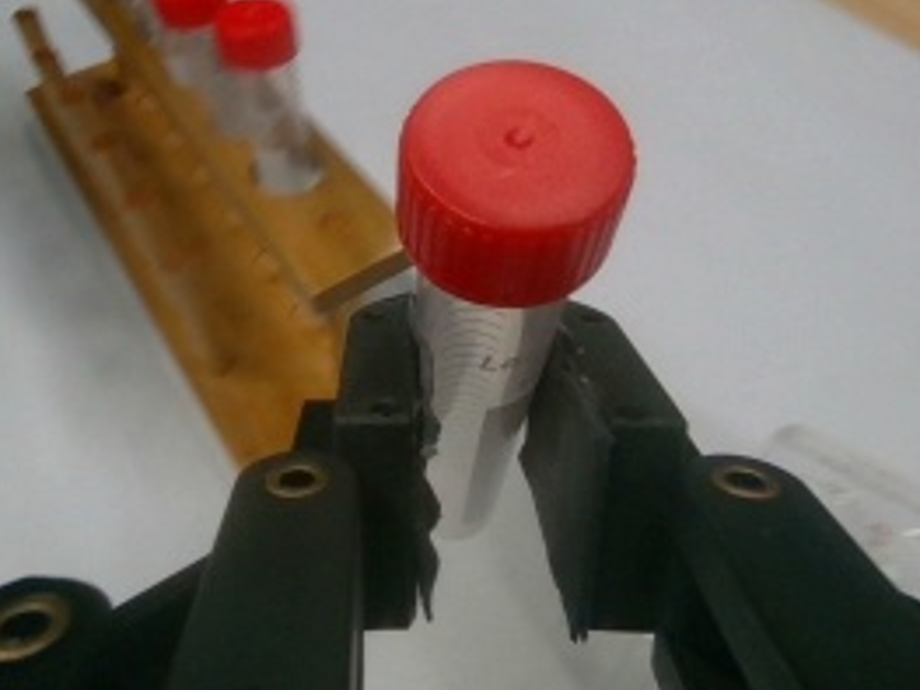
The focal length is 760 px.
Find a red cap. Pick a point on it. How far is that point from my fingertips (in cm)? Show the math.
Where the fingertips would meet: pixel (461, 365), depth ≈ 11.2 cm
Red cap: pixel (519, 141), depth ≈ 5.4 cm
Ahead = object depth - fingertip depth = 5.4 - 11.2 = -5.8 cm
Right of the fingertips ≈ 0.0 cm
Down from the fingertips ≈ -1.9 cm
Total distance = √(ahead² + right² + down²) = √((-5.8)² + 0.0² + (-1.9)²) = 6.1 cm
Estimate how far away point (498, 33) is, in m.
0.41
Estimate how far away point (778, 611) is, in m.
0.05
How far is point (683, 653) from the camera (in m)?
0.07
